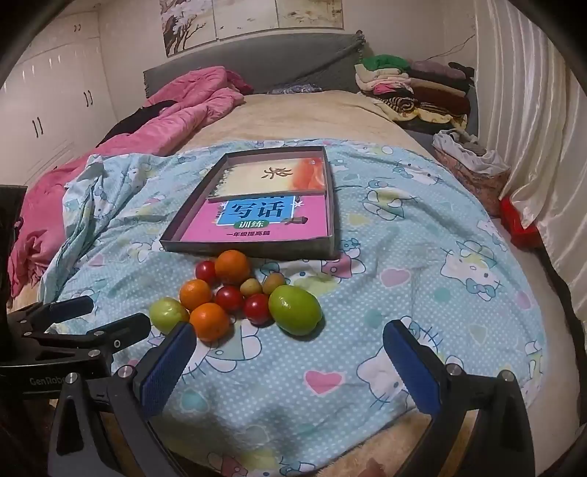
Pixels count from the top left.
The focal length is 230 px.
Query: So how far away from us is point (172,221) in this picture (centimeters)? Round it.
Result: about 29cm
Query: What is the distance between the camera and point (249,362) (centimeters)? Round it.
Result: about 19cm
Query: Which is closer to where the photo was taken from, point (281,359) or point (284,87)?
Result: point (281,359)
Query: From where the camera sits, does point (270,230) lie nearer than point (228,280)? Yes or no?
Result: no
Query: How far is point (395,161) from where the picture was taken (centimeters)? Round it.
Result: about 41cm
